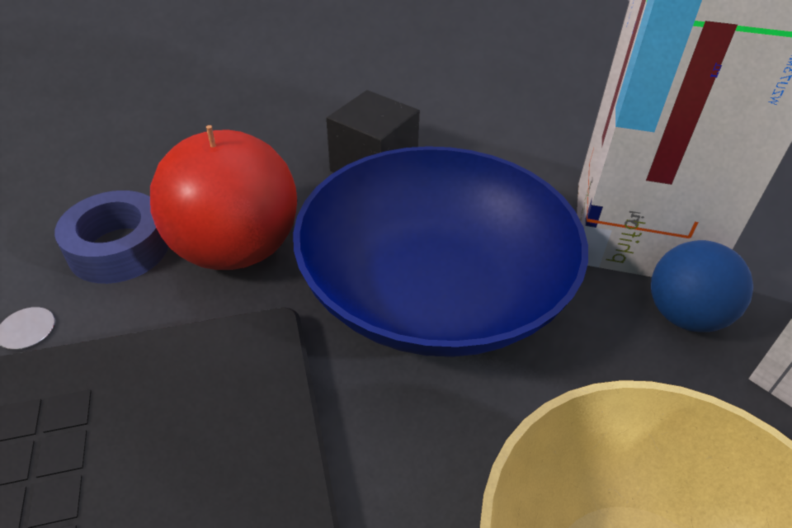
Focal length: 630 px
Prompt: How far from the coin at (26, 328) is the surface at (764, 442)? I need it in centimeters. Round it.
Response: 31 centimeters.

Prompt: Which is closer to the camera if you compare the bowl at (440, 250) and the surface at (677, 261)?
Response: The surface at (677, 261).

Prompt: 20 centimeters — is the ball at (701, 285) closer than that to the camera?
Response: Nope.

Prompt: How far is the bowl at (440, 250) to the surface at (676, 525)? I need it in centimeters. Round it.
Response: 17 centimeters.

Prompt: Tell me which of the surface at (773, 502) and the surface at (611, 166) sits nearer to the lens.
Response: The surface at (773, 502).

